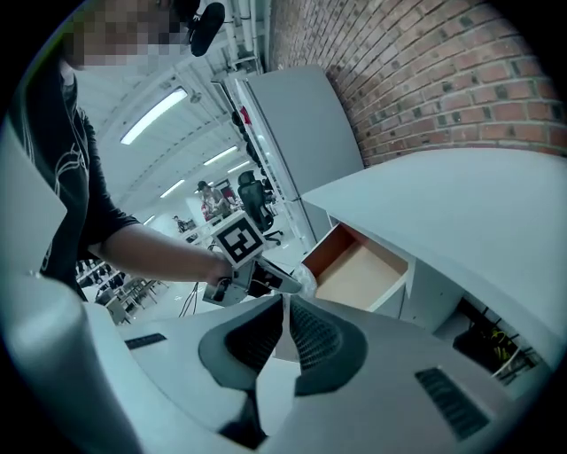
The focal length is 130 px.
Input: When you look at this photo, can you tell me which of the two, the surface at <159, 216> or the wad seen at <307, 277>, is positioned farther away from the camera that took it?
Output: The surface at <159, 216>, I'd say.
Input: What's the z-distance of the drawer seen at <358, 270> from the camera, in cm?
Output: 37.4 centimeters from the camera.
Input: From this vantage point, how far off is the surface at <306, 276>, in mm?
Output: Somewhere near 252 millimeters.
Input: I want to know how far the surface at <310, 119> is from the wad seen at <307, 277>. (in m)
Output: 0.903 meters
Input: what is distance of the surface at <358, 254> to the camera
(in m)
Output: I'd estimate 0.414 meters.
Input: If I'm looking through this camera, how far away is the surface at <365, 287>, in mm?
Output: About 316 millimeters.
